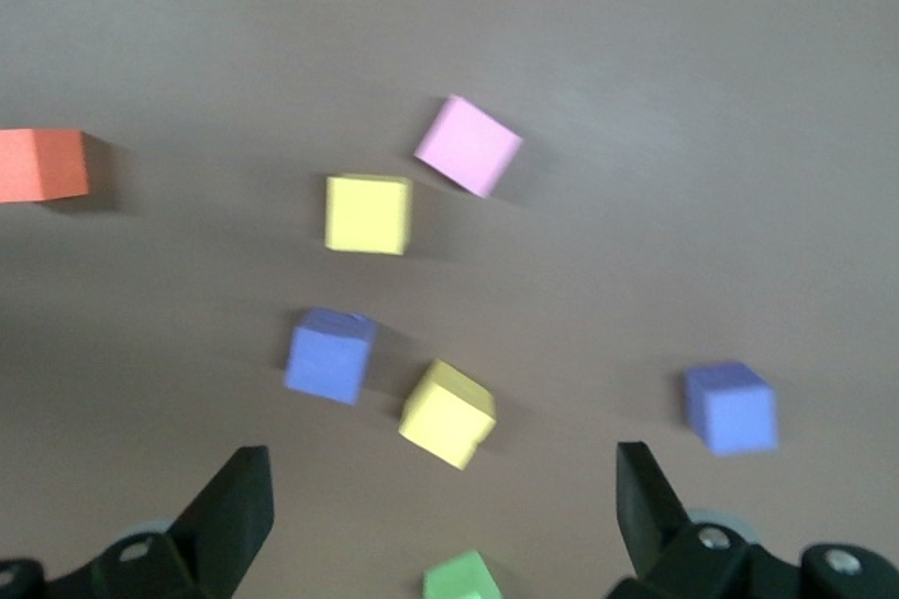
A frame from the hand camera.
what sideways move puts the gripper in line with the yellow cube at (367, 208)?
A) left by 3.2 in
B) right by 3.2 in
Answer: A
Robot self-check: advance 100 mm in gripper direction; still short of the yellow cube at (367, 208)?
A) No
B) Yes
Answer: B
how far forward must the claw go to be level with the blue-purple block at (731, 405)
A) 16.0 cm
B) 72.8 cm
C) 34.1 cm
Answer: C
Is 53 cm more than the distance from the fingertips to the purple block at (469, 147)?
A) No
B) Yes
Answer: B
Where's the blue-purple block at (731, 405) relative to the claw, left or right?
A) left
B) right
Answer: B
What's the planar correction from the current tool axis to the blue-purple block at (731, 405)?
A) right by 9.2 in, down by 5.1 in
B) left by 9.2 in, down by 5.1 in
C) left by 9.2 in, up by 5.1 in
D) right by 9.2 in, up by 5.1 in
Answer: A
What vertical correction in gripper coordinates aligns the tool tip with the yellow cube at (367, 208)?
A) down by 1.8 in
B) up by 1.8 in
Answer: B
